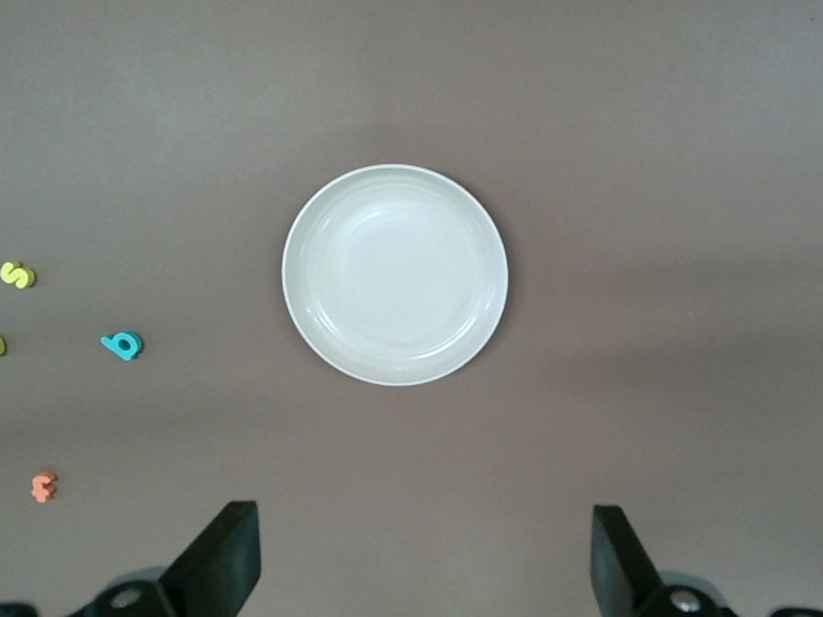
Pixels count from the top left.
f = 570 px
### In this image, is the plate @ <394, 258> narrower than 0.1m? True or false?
false

